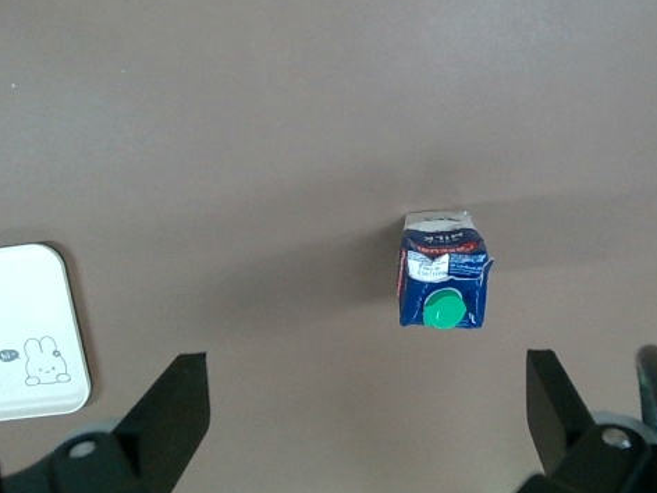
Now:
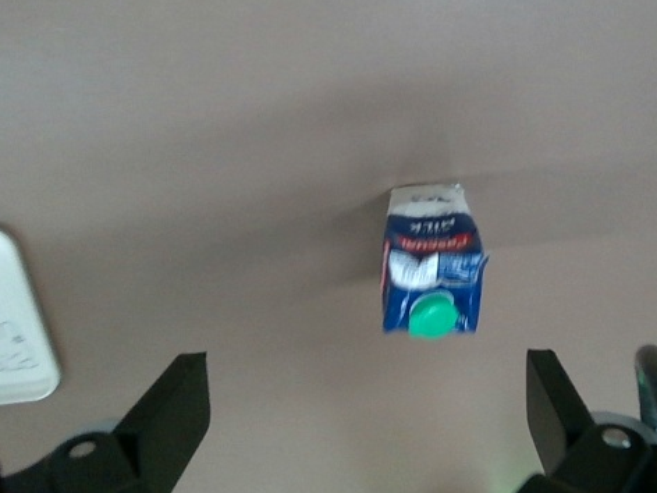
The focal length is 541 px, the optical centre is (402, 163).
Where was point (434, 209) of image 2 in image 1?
[445, 226]
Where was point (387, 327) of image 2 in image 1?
[403, 323]
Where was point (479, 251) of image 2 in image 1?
[484, 253]
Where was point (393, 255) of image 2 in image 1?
[410, 255]
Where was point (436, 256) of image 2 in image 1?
[447, 256]
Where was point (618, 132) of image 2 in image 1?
[607, 166]
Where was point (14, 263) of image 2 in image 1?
[59, 280]
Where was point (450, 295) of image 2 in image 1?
[459, 291]
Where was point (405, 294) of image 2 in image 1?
[420, 289]
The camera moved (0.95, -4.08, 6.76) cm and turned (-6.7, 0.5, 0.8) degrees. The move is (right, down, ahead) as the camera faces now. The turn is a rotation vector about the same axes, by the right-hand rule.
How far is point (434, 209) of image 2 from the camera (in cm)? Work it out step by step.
In image 1: (445, 226)
Lens distortion: small
Corrected for the turn = (445, 226) rotated by (6.7, -0.5, -0.8) degrees = (440, 162)
Parallax in y = 162 − 209 = -47 px
Pixels from centre = 162 − 163 = -1 px
Depth = (focal length × move down − pixels from centre × move ahead) / parallax = (541 × (-4.08) − (-1) × 6.76) / (-47) = (-2207.28 − (-6.76)) / (-47) = -2200.52 / (-47) = 46.8 cm
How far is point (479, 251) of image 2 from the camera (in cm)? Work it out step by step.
In image 1: (484, 253)
Lens distortion: small
Corrected for the turn = (484, 253) rotated by (6.7, -0.5, -0.8) degrees = (479, 188)
Parallax in y = 188 − 251 = -63 px
Pixels from centre = 188 − 163 = 25 px
Depth = (focal length × move down − pixels from centre × move ahead) / parallax = (541 × (-4.08) − 25 × 6.76) / (-63) = (-2207.28 − 169) / (-63) = -2376.28 / (-63) = 37.7 cm
